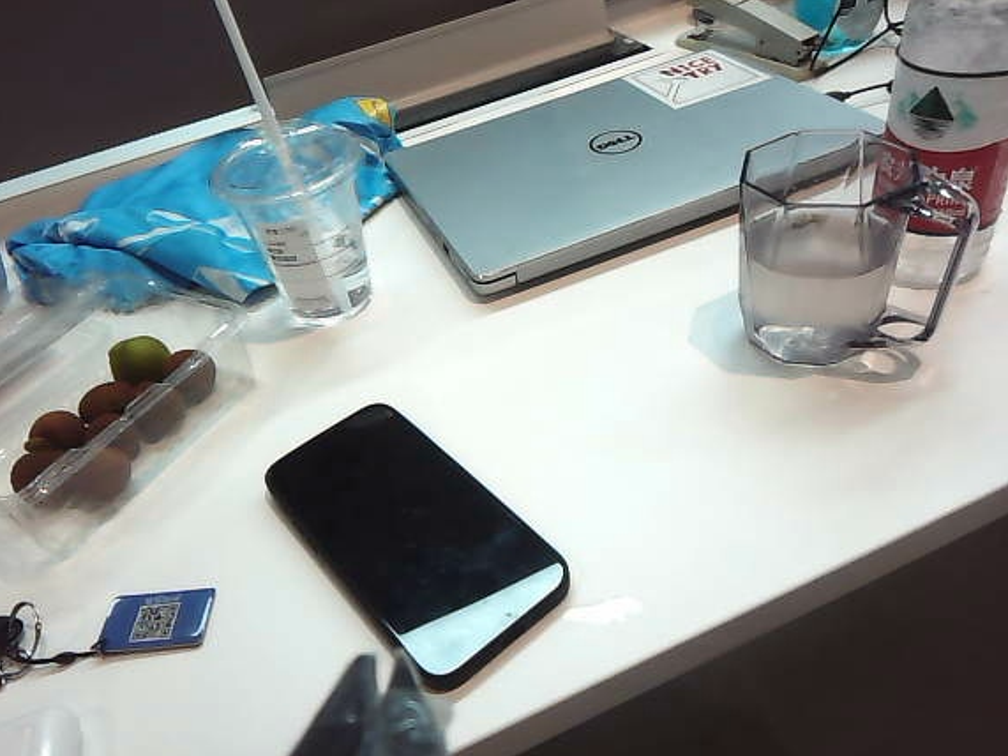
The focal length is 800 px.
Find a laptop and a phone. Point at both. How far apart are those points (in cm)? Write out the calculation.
Laptop: at (534, 191), depth ≈ 59.0 cm
Phone: at (451, 574), depth ≈ 36.1 cm
Gap across the image ≈ 23.0 cm
Depth gap = 59.0 - 36.1 = 22.9 cm
Total distance = √(gap across the image² + depth gap²) = √(23.0² + 22.9²) = 32.5 cm
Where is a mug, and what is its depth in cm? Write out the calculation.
Position in the image: (795, 283)
Opposite edges: (858, 131), (858, 350)
Size in pixels = 350 - 131 = 219 px
Actual size ≈ 11.2 cm
Distance from the camera = focal length · actual size / size in pixels = 800 · 11.2 / 219 = 40.9 cm
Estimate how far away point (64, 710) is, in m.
0.338
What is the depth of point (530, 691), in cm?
32.3
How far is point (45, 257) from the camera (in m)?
0.608
